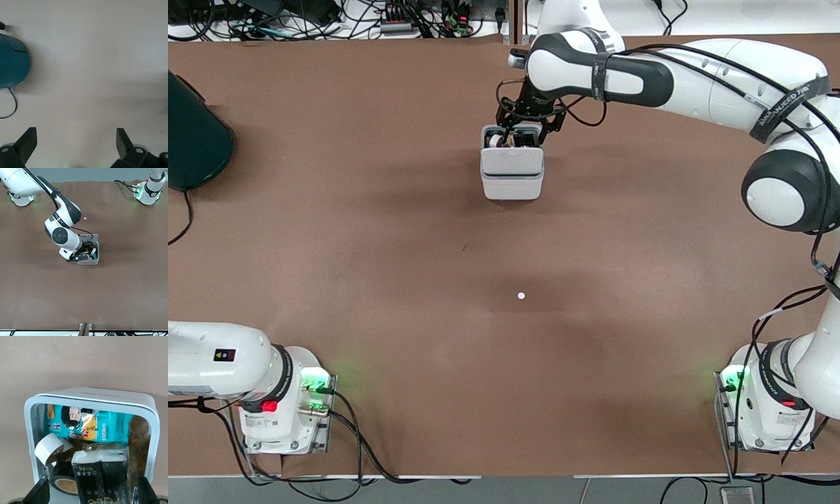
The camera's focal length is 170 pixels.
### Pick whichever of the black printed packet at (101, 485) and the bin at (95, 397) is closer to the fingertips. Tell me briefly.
The black printed packet.

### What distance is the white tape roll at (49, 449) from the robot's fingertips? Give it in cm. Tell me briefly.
6.1 cm.

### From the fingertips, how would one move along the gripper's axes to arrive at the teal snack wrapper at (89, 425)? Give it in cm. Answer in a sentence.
The teal snack wrapper at (89, 425) is 0.7 cm left, 5.2 cm up and 3.5 cm forward.

